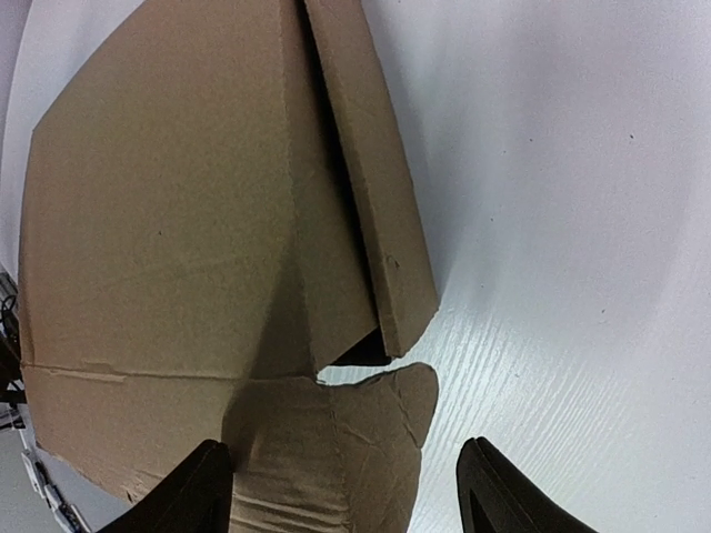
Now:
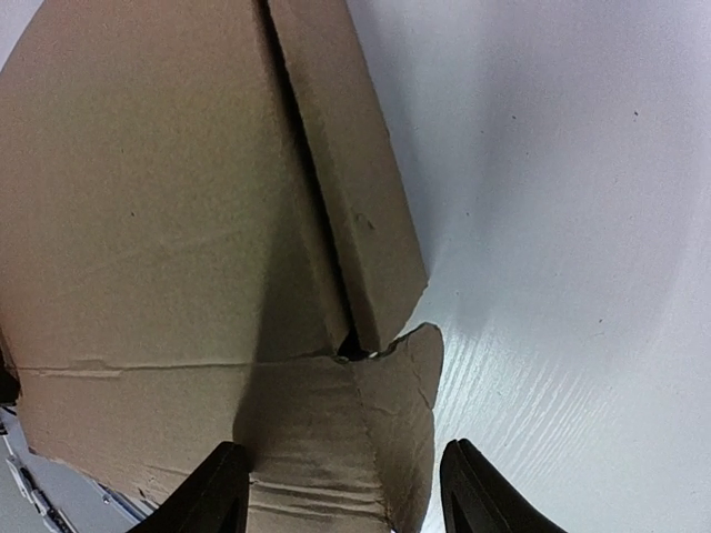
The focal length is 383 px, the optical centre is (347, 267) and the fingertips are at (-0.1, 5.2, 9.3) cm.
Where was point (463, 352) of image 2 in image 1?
[487, 338]
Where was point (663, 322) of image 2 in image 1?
[660, 313]
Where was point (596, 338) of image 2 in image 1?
[600, 326]
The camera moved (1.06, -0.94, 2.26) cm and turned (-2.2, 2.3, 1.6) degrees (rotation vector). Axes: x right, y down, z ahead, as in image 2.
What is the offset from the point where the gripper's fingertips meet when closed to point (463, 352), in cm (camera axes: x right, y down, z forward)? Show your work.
Match in image 1: (487, 338)
Lens distortion: small
Corrected for the turn = (487, 338) rotated by (2.2, -2.3, -1.6) degrees = (471, 318)
Shift in y = 318 - 352 = -34 px
Pixels from centre = 318 - 267 = 51 px
Depth = (focal length · move down - pixels from centre · move ahead) / shift = (383 · (-0.94) - 51 · 2.26) / (-34) = (-360.02 - 115.26) / (-34) = -475.28 / (-34) = 14.0 cm
Right of the camera ≈ 4.5 cm
Down from the camera ≈ 3.3 cm
From the fingertips = (right, down, depth) - fingertips = (4.5, 3.3, 14.0) - (-0.1, 5.2, 9.3) = (4.6, -1.9, 4.7) cm
Would the fingertips close on that exact spot? no
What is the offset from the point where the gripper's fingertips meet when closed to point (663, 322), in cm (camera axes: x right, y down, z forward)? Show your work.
Match in image 1: (660, 313)
Lens distortion: too large to triangulate
Estimated depth ≈ 10.6 cm
Right of the camera ≈ 11.6 cm
Down from the camera ≈ 2.0 cm
From the fingertips = (right, down, depth) - fingertips = (11.6, 2.0, 10.6) - (-0.1, 5.2, 9.3) = (11.7, -3.2, 1.3) cm
Would the fingertips close on that exact spot? no
